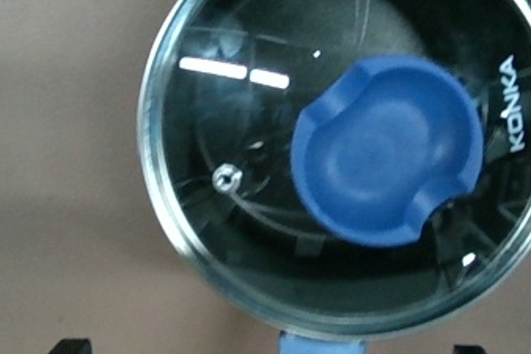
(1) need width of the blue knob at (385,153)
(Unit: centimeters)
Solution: Best guess: 6 centimeters.
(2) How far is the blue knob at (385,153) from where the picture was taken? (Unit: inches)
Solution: Its depth is about 8 inches.
